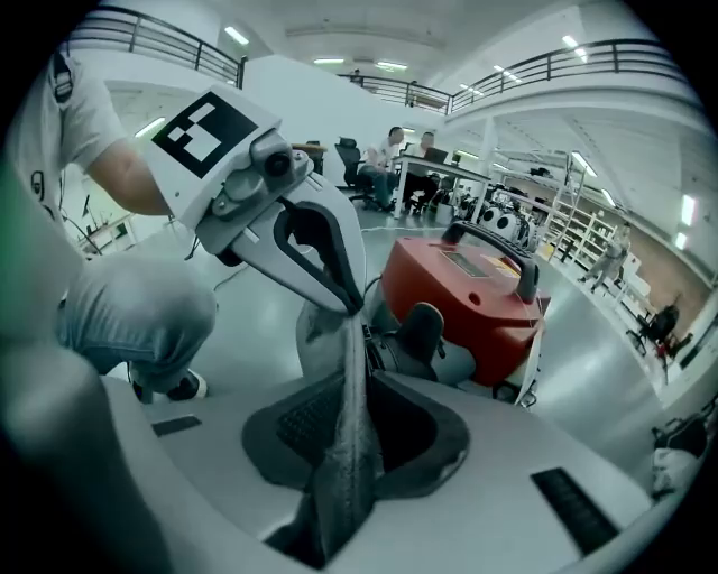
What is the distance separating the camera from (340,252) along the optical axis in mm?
127

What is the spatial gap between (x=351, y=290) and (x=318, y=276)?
28 mm

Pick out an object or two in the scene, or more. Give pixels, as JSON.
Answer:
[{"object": "grey cloth dust bag", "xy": [355, 417]}, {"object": "black fitting", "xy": [422, 330]}, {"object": "red vacuum cleaner", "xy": [472, 290]}]

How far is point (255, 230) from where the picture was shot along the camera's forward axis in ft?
0.34

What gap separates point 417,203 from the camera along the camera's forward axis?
2.35 m

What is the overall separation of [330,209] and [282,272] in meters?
0.06

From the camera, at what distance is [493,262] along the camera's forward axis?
20.3 centimetres

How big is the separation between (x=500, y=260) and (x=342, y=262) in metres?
0.25

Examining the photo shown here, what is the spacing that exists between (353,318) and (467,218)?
2.90 meters

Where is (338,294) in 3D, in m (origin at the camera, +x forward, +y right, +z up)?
(0.122, -0.017, -0.005)

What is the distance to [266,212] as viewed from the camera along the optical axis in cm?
10.7

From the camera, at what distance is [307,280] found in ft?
0.38

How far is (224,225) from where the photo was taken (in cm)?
9.9

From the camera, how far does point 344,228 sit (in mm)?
127

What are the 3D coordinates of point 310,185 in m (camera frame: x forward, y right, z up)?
(0.119, -0.041, 0.081)
